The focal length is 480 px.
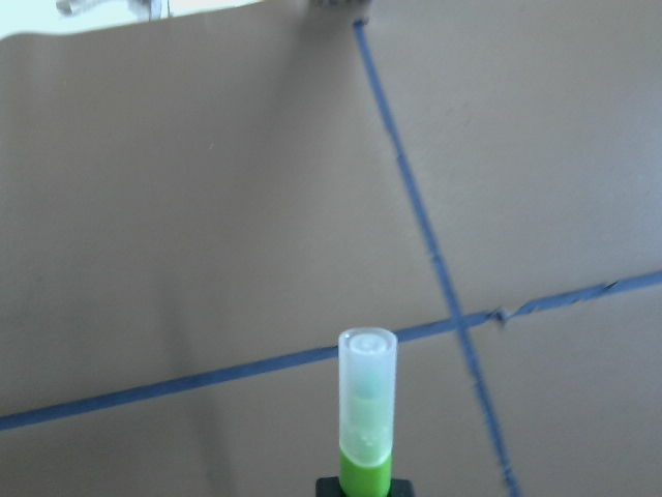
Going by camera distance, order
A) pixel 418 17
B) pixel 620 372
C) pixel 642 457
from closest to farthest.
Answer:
pixel 642 457 → pixel 620 372 → pixel 418 17

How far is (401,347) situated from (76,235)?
10.97 inches

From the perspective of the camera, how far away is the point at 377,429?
0.479ft

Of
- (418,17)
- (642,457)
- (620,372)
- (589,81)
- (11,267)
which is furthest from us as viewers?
(418,17)

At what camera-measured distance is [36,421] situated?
1.106 feet

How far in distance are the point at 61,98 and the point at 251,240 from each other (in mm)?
241

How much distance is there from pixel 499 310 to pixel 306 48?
1.013ft

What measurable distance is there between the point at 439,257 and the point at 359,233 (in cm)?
6.7

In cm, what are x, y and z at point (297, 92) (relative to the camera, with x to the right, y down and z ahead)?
(-3.2, -14.9, 45.4)

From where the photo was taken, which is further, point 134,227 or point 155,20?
point 155,20

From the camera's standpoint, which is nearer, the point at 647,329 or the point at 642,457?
the point at 642,457

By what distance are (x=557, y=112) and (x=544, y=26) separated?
109mm

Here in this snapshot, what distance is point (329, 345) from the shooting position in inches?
14.06

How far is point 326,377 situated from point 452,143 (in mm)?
233

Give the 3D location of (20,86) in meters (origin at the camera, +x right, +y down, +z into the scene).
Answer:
(-0.299, -0.158, 0.460)

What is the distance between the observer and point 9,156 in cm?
42.8

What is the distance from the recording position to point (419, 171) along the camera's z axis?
1.371 ft

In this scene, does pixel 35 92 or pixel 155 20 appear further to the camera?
pixel 155 20

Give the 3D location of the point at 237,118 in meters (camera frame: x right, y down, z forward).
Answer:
(-0.086, -0.122, 0.442)

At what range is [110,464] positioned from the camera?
326 millimetres

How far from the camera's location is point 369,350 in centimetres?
14.4

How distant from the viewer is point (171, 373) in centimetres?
35.0

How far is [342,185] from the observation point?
1.355ft
